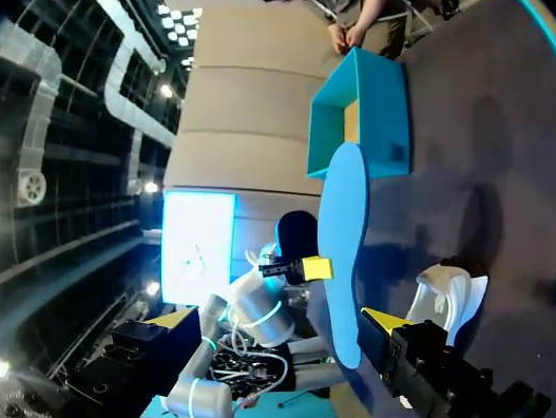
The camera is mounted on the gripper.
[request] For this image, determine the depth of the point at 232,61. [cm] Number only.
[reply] 205
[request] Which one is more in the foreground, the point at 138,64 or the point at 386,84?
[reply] point at 386,84
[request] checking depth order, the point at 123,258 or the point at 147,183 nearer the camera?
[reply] point at 123,258
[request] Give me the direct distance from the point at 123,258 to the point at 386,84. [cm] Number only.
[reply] 646
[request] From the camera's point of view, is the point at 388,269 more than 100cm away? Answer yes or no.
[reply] no
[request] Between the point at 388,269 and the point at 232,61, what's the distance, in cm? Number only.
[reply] 251
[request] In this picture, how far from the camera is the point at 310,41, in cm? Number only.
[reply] 195
